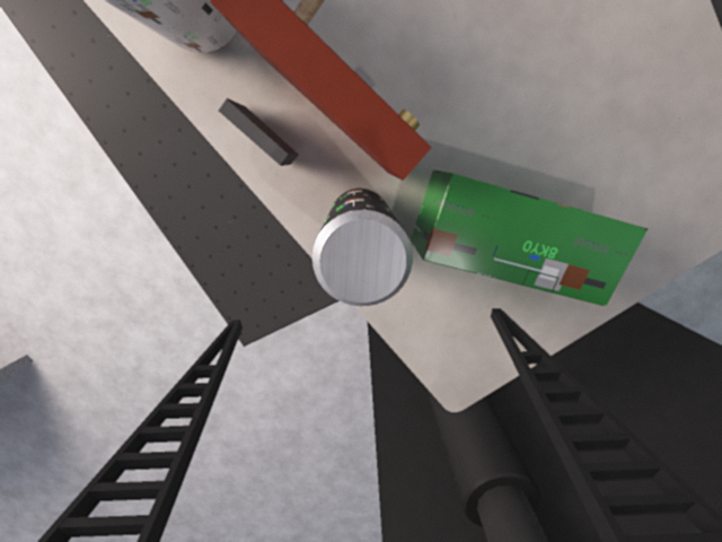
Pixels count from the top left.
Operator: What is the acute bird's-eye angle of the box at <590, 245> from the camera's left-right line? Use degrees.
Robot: 15
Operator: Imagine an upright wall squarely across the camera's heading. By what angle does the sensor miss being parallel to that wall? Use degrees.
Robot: 71
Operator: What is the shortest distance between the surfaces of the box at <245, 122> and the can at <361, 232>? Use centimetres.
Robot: 4.7
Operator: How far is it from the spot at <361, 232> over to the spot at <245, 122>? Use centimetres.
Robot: 13.4
